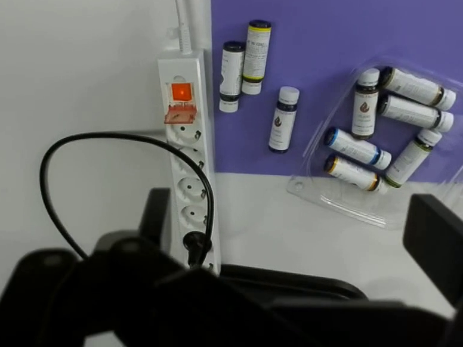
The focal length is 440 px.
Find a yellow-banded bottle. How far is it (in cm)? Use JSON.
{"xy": [256, 56], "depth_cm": 47.2}
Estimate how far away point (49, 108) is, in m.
0.569
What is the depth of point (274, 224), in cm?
60.7
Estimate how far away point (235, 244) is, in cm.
63.3
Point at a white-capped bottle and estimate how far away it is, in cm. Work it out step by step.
Location: (283, 120)
Edge pixels: (277, 151), (290, 86)
Size in pixels = √((290 - 277)² + (151 - 86)²) = 66 px
Actual size ≈ 7.9 cm
Distance from the camera = focal length · actual size / size in pixels = 440 · 7.9 / 66 = 52.7 cm
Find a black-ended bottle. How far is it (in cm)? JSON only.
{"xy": [231, 74], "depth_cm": 48.5}
